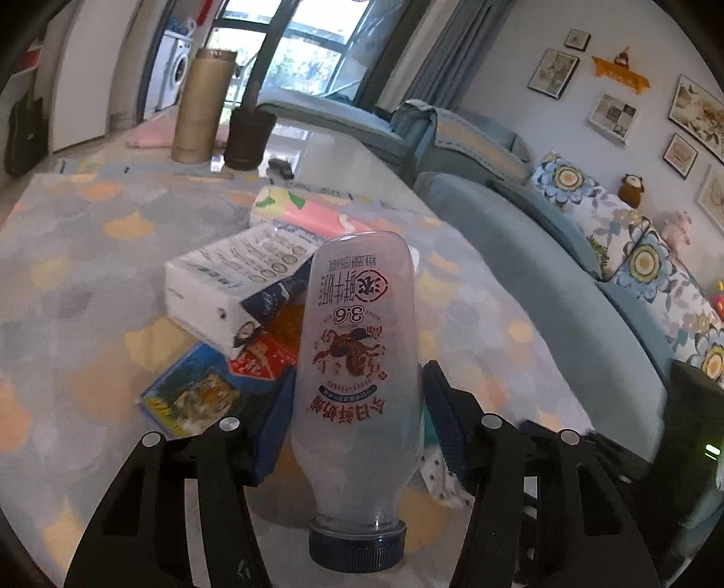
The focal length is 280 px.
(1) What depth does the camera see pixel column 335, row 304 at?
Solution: around 13 centimeters
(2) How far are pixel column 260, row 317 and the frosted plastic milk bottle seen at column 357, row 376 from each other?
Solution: around 6 centimeters
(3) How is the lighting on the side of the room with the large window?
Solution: Bright daylight through the glass.
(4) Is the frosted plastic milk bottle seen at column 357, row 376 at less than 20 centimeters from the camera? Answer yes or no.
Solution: yes
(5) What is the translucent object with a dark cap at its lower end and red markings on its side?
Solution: It is an empty plastic milk bottle held upside down.
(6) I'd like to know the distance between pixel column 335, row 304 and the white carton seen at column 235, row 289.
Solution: around 5 centimeters
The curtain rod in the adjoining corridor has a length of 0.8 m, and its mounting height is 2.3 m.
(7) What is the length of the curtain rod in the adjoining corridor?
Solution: The length of the curtain rod is 0.8 m.
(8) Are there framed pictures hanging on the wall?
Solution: Yes, several framed pictures are hanging on the wall.
